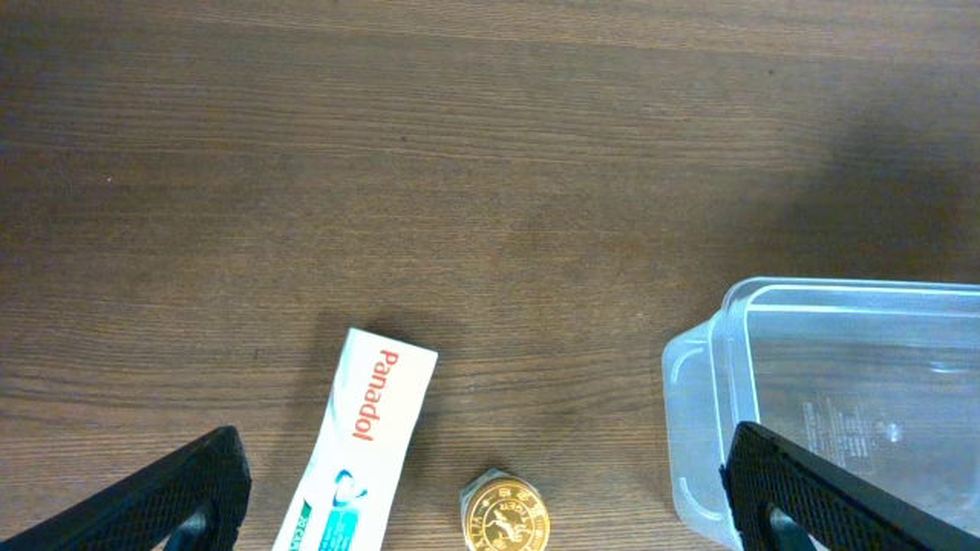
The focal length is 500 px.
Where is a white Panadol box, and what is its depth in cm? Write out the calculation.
Location: (334, 521)
Edge pixels: (317, 440), (401, 465)
Span in the image = sqrt((401 - 317)**2 + (465 - 440)**2) = 88 px
Real span ~ 4.4 cm
Depth = focal length * real span / span in the image = 500 * 4.4 / 88 = 25.0 cm
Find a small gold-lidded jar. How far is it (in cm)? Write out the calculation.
Location: (501, 504)
Edge pixels: (461, 510), (545, 510)
Span in the image = 545 - 461 = 84 px
Real span ~ 3.9 cm
Depth = focal length * real span / span in the image = 500 * 3.9 / 84 = 23.2 cm
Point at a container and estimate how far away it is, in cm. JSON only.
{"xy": [835, 360], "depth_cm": 32.2}
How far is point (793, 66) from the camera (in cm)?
40.2
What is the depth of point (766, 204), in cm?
35.7
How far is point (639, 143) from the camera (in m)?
0.36
